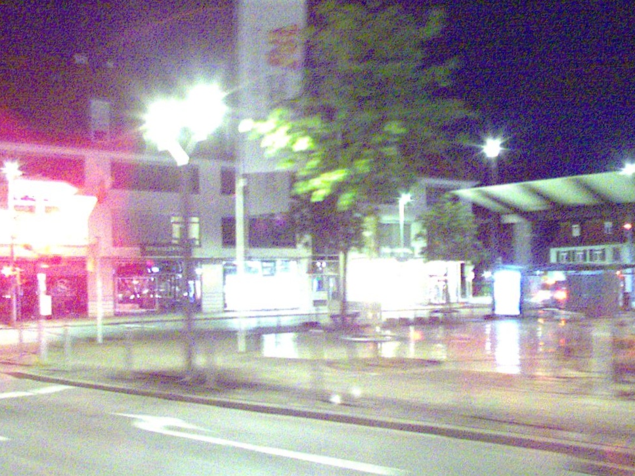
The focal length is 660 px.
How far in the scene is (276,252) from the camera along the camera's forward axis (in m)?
46.8

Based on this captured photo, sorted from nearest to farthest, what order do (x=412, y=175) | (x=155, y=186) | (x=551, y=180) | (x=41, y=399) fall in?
(x=551, y=180) → (x=41, y=399) → (x=412, y=175) → (x=155, y=186)

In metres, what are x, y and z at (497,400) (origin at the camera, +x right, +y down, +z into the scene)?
(2.21, 1.96, 8.21)

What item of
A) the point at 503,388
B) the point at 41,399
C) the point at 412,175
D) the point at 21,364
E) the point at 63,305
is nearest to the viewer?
the point at 503,388

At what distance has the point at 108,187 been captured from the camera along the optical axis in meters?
40.1

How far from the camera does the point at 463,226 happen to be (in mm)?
27868

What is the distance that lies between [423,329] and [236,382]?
16.5 m

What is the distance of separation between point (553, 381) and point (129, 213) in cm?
3507

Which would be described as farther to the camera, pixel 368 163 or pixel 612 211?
pixel 368 163

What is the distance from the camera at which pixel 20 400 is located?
9.71 metres

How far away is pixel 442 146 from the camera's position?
39.4 feet

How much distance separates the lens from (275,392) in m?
9.39

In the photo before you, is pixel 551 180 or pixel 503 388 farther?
pixel 503 388

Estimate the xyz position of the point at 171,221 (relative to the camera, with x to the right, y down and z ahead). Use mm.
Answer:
(-9636, -1040, 42446)

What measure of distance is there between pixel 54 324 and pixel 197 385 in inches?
1171

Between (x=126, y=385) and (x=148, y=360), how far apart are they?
13.2 feet

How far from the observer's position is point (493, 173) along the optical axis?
103 ft

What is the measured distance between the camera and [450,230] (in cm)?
2745

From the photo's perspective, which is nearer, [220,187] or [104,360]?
[104,360]

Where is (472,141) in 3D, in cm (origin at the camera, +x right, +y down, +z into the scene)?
(264, -161, 1175)

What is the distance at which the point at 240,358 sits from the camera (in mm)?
13865

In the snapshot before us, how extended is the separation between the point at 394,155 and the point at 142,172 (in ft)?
109

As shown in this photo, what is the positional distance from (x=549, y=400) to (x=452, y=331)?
16.3 meters
